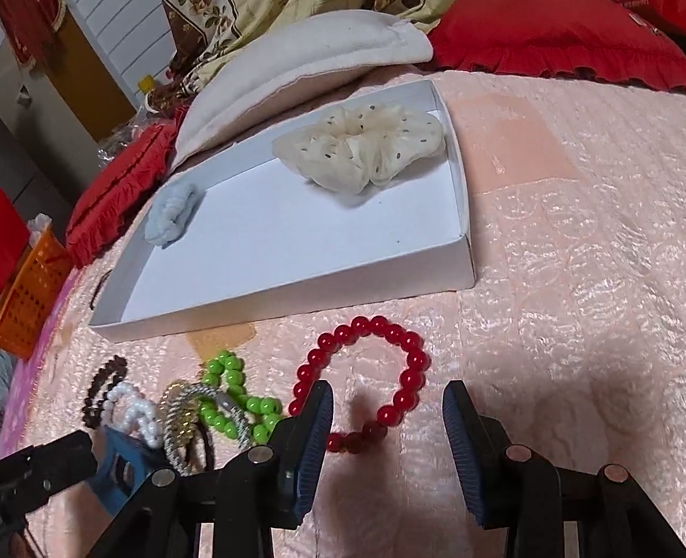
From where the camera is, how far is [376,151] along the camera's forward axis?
8.23 inches

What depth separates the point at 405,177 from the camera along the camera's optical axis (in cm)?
22.0

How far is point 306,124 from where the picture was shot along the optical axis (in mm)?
303

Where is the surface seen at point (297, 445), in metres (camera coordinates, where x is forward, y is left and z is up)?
(0.082, 0.013, -0.044)

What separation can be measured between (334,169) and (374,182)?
0.093 ft

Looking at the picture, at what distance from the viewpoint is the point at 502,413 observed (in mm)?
110

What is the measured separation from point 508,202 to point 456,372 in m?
0.104

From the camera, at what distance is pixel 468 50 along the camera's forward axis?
1.029ft

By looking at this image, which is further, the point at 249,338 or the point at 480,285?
the point at 249,338

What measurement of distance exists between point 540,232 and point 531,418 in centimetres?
9.7

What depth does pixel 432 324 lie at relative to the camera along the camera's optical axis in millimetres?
148

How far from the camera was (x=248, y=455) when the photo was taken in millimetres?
77

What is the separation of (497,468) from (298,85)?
0.423 metres

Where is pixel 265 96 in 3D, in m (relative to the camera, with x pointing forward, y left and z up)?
(0.375, 0.104, 0.233)

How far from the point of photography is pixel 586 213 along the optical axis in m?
0.144

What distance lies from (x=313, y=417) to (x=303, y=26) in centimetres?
48.9

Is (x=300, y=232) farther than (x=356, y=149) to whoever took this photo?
Yes

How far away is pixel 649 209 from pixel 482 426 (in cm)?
16.3

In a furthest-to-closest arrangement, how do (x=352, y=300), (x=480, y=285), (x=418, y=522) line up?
(x=352, y=300), (x=480, y=285), (x=418, y=522)

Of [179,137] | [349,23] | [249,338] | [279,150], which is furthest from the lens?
[179,137]

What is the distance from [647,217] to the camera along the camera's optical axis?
124mm

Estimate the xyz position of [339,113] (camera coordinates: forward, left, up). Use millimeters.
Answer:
(263, 6, 142)
